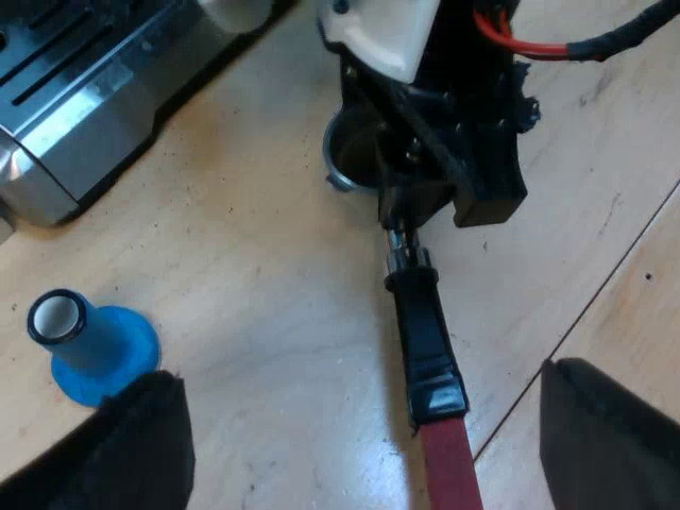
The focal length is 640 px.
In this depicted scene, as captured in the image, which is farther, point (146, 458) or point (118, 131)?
point (118, 131)

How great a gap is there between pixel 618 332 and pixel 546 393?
244mm

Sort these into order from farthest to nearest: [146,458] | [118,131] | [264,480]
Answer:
[118,131] > [264,480] > [146,458]

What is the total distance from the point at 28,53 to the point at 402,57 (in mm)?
217

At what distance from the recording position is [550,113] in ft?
1.274

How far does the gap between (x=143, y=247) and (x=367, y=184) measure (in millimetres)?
127

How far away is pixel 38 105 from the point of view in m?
0.318

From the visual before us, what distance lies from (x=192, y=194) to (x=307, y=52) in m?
0.118

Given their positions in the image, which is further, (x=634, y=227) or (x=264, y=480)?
(x=634, y=227)

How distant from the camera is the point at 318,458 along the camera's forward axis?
0.310 m

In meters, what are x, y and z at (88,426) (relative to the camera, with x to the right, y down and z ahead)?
(-0.037, 0.022, 0.093)

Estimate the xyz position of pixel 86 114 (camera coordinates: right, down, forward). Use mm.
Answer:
(-129, -78, 321)

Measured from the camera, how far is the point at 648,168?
0.375 meters

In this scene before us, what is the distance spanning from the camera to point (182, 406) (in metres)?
0.116

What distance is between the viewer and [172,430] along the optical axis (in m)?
0.109

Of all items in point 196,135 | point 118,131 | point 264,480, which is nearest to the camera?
point 264,480

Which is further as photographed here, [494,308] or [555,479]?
[494,308]

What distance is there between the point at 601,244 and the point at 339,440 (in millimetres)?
178

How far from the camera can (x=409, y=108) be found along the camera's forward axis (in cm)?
22.7

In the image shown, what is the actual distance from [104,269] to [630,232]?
28.7cm

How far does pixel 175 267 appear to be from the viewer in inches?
13.59

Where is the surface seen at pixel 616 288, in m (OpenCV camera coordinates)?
(0.143, 0.009, 0.346)

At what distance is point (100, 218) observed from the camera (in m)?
0.355
